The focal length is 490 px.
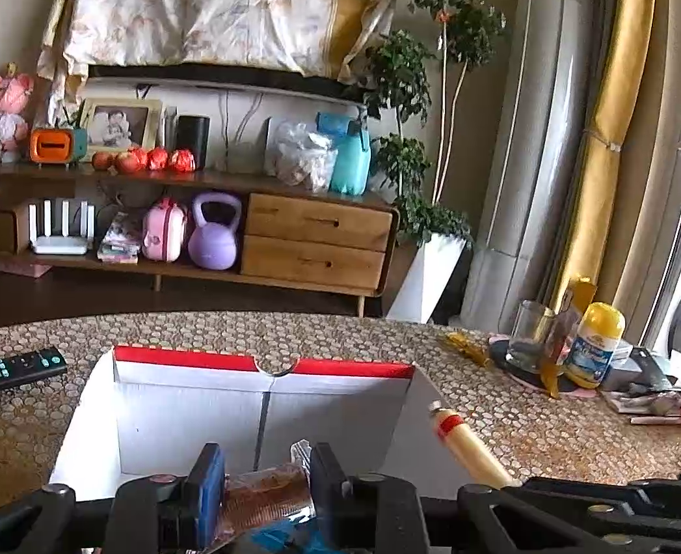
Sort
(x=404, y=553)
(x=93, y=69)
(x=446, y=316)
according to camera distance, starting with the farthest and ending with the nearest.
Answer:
(x=446, y=316)
(x=93, y=69)
(x=404, y=553)

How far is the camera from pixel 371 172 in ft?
6.00

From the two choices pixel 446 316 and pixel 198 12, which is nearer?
pixel 198 12

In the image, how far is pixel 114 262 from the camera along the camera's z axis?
1.56 m

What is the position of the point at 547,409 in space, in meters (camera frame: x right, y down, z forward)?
(0.250, 0.148, 0.529)

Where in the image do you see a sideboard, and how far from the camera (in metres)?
[116, 219], 1.641 metres

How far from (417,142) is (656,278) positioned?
1010 mm

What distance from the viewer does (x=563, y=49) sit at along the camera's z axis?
148.7 centimetres

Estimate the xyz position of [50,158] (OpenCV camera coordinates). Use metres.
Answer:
(-1.013, -0.459, 1.493)

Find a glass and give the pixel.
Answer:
[529,339]

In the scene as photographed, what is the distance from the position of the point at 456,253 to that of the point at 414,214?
24.3 centimetres

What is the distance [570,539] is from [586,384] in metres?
0.60

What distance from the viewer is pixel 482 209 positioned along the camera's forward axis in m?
1.88

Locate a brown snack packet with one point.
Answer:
[265,495]

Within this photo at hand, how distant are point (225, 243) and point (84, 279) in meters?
0.61

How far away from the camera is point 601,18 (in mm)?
1417

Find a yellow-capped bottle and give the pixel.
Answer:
(594, 346)

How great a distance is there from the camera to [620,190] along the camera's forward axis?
1562 millimetres

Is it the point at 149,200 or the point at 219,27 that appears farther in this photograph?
the point at 149,200

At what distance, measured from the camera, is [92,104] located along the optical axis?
5.448 ft

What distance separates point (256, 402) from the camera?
305 millimetres
